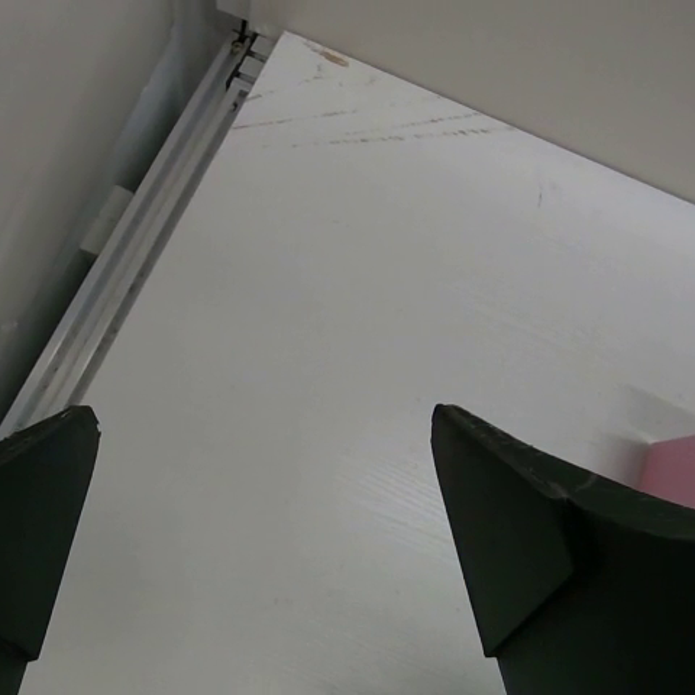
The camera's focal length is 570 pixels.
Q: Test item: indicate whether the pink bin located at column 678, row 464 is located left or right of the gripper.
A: Right, no doubt.
